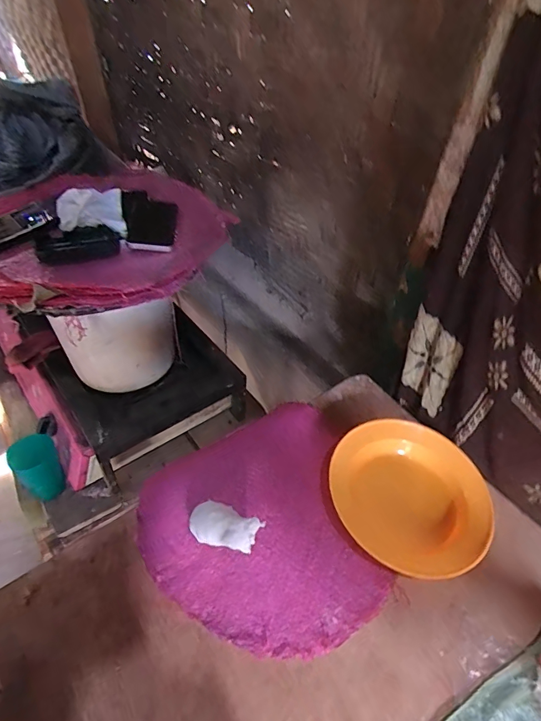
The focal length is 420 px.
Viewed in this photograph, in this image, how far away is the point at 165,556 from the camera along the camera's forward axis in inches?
20.36

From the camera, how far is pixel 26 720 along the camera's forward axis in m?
0.41

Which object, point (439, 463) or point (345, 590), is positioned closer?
point (345, 590)

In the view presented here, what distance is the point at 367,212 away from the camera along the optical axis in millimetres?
824

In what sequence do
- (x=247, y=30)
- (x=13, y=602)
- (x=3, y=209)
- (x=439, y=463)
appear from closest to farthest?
(x=13, y=602) → (x=439, y=463) → (x=3, y=209) → (x=247, y=30)

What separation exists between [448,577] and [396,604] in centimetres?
7.2

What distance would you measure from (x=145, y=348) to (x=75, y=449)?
0.718ft

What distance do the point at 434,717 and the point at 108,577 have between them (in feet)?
1.25

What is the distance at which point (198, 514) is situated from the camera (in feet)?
1.73

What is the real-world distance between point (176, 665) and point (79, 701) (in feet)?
0.32

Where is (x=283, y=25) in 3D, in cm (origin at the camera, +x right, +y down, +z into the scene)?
(2.5, -64.3, 80.2)

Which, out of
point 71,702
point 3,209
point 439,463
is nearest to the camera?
point 71,702

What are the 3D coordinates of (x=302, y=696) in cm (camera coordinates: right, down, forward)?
(3.4, 35.3, 43.9)

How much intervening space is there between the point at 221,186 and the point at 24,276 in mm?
769

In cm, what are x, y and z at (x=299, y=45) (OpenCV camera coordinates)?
(5.2, -56.9, 75.6)

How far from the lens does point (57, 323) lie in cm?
58.7

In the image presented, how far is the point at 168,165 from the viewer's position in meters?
1.40

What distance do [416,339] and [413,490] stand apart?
22.0 cm

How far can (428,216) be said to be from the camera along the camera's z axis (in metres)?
0.60

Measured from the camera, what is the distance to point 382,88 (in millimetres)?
658

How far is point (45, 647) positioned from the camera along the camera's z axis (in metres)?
0.45

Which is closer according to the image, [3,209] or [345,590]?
[345,590]

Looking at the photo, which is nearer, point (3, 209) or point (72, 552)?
point (72, 552)
